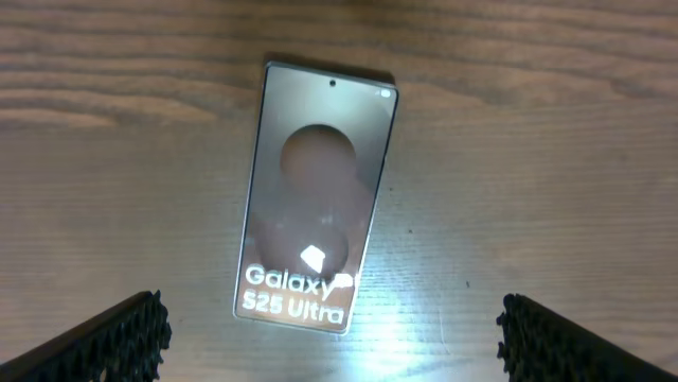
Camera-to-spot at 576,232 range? Roughly 23.0 centimeters.
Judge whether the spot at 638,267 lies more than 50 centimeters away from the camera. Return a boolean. false
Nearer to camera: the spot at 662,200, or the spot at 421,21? The spot at 421,21 is nearer.
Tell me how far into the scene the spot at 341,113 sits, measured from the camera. The depth is 19.7 centimeters.
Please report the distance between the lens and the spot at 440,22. The spot at 440,22 sits about 19.4 centimeters away.
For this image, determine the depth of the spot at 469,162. About 21.5 centimeters from the camera.
